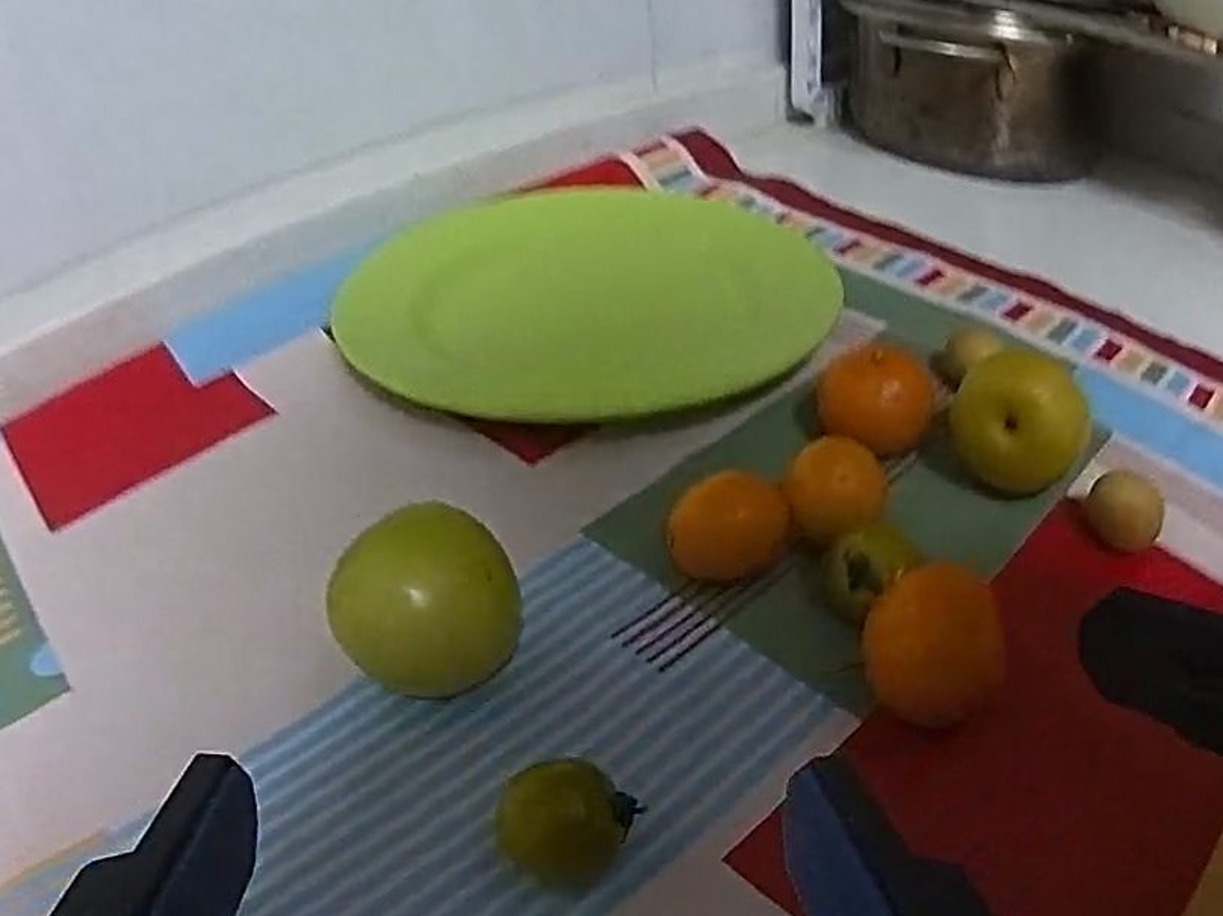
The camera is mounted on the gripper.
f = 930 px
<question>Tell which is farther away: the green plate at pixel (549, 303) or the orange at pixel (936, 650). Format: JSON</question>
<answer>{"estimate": "green plate"}</answer>
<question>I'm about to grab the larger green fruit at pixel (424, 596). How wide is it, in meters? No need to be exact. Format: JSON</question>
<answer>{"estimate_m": 0.05}</answer>
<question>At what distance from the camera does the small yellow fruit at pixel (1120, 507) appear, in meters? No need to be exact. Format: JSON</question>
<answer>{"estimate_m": 0.25}</answer>
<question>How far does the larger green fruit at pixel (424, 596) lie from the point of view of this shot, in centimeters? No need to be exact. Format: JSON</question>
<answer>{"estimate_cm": 22}</answer>
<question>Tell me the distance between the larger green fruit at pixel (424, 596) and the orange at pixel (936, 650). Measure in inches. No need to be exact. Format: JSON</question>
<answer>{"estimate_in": 5}</answer>
